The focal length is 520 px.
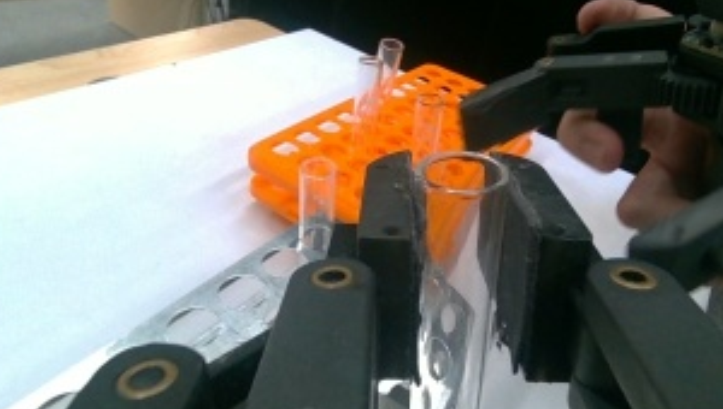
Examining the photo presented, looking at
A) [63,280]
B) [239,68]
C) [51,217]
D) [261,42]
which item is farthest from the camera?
[261,42]

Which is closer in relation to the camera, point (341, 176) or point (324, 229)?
point (324, 229)

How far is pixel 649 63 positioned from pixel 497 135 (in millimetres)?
61

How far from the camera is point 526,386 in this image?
0.917ft

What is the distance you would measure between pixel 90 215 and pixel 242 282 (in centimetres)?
17.3

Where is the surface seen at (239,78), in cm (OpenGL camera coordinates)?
(-11.7, 12.3, -51.4)

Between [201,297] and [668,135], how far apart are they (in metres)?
0.202

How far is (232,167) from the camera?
39.6 centimetres

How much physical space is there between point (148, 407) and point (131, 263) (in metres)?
0.273

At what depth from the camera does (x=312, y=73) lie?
547 millimetres

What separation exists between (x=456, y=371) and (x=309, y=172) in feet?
0.459

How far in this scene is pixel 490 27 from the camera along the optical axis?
1110mm

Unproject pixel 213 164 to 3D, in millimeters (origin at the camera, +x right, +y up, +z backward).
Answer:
(-109, 30, -394)

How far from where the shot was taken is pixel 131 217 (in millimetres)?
337

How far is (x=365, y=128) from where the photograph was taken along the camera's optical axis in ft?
1.089

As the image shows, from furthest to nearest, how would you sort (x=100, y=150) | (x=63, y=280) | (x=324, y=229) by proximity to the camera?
(x=100, y=150)
(x=63, y=280)
(x=324, y=229)

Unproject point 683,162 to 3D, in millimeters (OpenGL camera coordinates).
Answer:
(137, 18, -213)

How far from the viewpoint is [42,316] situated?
27.2cm

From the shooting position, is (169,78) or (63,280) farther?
(169,78)

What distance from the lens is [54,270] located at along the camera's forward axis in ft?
0.968

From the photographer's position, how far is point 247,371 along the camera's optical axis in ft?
0.238

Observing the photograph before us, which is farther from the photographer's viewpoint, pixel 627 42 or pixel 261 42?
pixel 261 42
